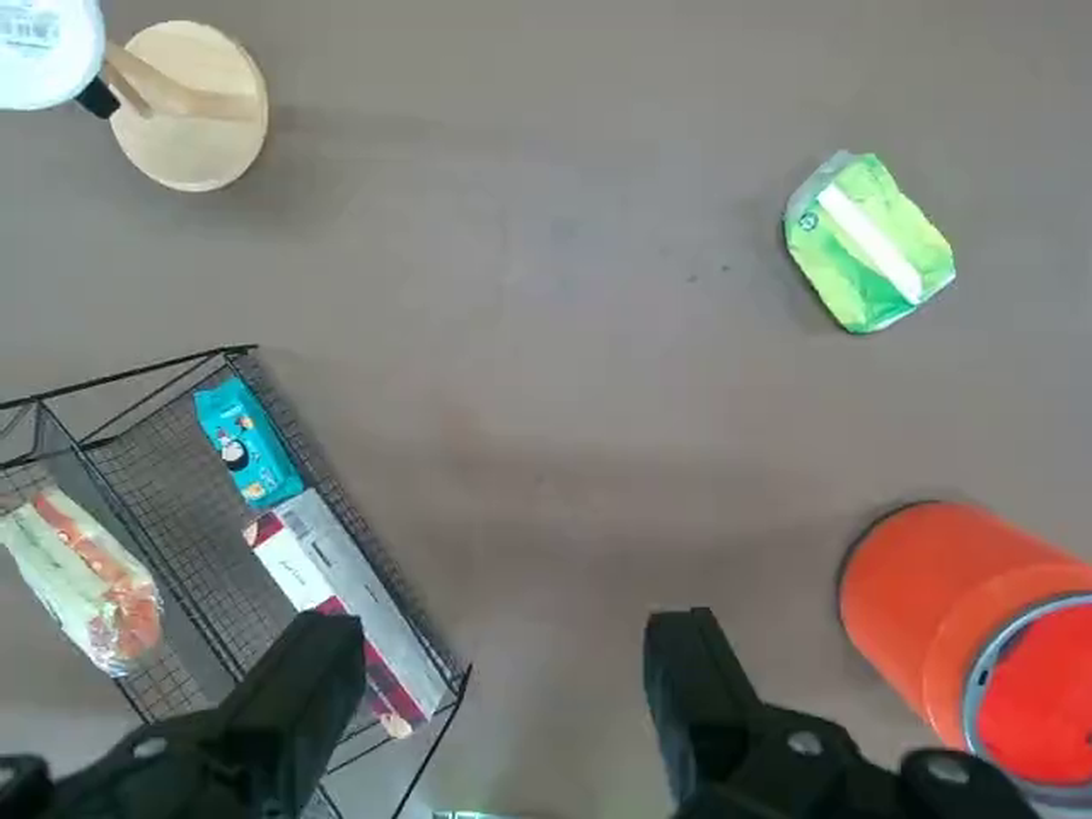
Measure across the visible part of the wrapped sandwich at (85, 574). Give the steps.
True span ~ 15.5 cm
Edges: (28, 499), (150, 659)
Apparent span = sqrt((150 - 28)**2 + (659 - 499)**2) = 201 px
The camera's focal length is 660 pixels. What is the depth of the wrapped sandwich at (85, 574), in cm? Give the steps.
Distance = focal length * true span / apparent span = 660 * 15.5 / 201 = 50.9 cm
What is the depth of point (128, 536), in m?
0.516
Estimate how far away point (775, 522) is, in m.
0.652
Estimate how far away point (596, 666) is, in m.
0.682
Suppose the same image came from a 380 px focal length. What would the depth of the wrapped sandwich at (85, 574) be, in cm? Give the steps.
Distance = focal length * true span / apparent span = 380 * 15.5 / 201 = 29.3 cm
